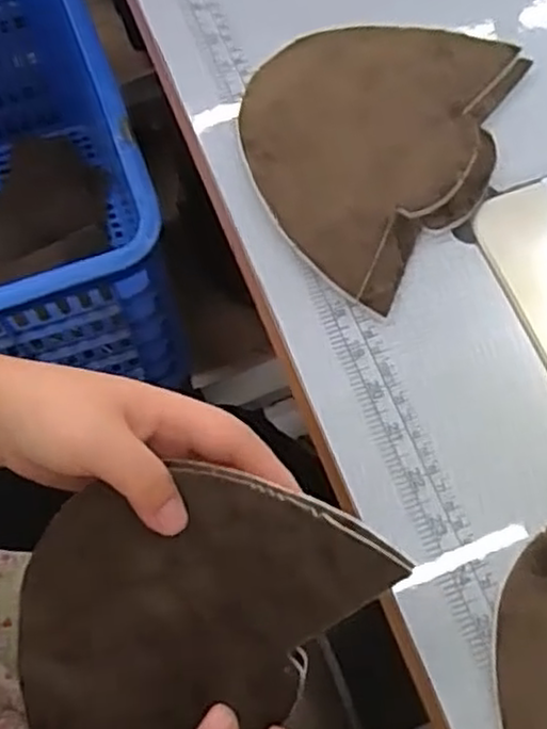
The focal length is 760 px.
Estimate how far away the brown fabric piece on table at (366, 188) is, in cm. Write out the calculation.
Edges: (245, 86), (516, 86)
True size ≈ 16.0 cm
Size in pixels = 516 - 245 = 271 px
Distance = focal length × true size / size in pixels = 760 × 16.0 / 271 = 44.9 cm
